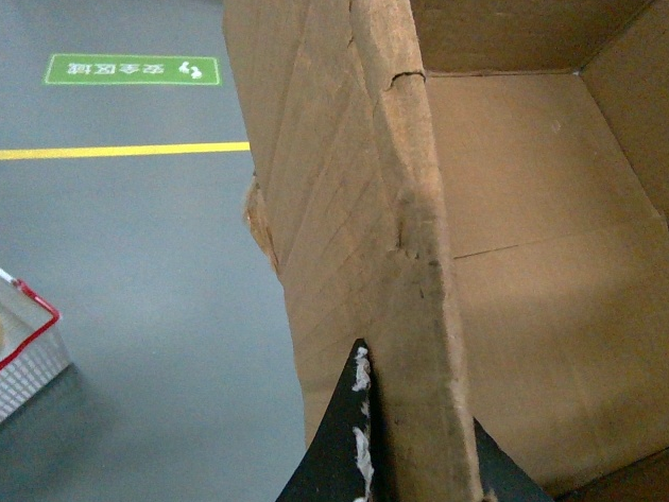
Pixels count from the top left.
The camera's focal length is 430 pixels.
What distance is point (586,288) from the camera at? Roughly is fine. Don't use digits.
Two hundred ninety-one millimetres.
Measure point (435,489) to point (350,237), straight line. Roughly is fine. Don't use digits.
Fifty-two millimetres.
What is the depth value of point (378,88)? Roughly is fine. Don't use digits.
Seventy-four millimetres.
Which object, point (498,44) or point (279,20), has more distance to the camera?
Point (498,44).
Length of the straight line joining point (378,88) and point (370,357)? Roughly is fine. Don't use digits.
Fifty-one millimetres.
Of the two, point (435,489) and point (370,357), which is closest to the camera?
Point (435,489).
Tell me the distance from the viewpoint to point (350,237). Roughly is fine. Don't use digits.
Ninety-five millimetres.
